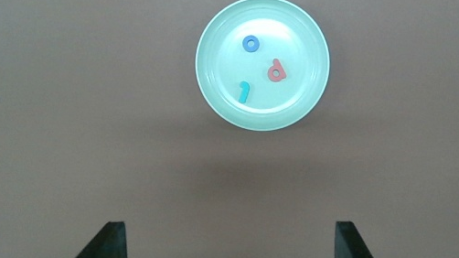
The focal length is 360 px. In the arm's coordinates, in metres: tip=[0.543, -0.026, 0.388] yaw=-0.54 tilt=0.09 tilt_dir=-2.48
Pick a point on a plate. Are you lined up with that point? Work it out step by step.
Plate: at (262, 61)
Going straight down, the gripper lands at: (255, 92)
Offset right in the picture ≈ 0.011 m
Offset up in the picture ≈ 0.048 m
Picture right, in the arm's axes = (cos(yaw), sin(yaw)) = (cos(-0.54), sin(-0.54)) = (0.858, -0.514)
Picture up, in the arm's axes = (-sin(yaw), cos(yaw)) = (0.514, 0.858)
Move = offset right * picture right + offset up * picture up = 0.011 * (0.858, -0.514) + 0.048 * (0.514, 0.858) = (0.034, 0.036) m
Goal = tip + move = (0.543, -0.026) + (0.034, 0.036) = (0.577, 0.010) m
Distance to move = sqrt(0.034^2 + 0.036^2) = 0.050 m
Lined up (within 0.02 m)? 0.050 >= 0.02, so no
